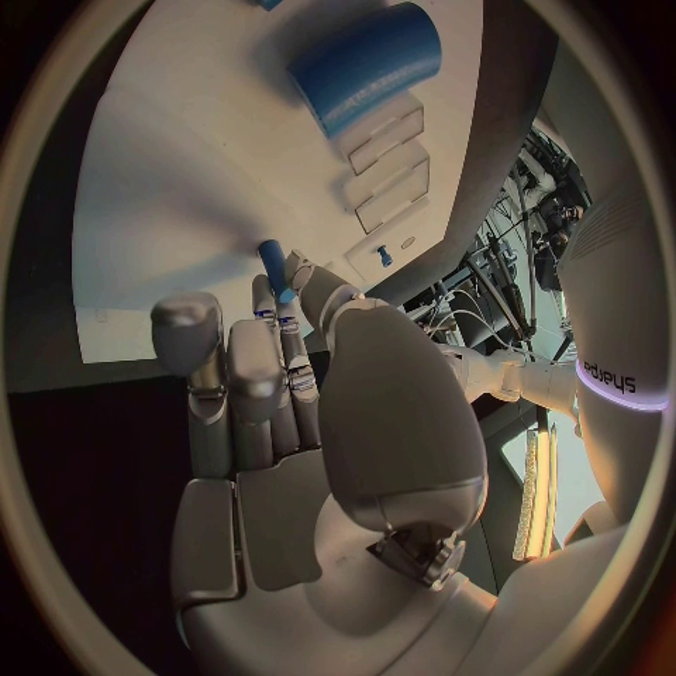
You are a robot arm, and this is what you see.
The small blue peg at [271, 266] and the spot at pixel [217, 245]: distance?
around 4.2 centimetres
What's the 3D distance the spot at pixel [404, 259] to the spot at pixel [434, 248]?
around 10.3 centimetres
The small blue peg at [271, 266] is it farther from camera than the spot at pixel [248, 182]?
yes
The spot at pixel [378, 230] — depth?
around 19.7 centimetres
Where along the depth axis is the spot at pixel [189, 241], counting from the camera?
around 9.5 centimetres
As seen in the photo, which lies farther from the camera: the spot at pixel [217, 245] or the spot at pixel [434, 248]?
the spot at pixel [434, 248]
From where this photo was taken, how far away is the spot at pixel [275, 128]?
around 7.2 centimetres
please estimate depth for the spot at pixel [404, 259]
around 30.4 centimetres
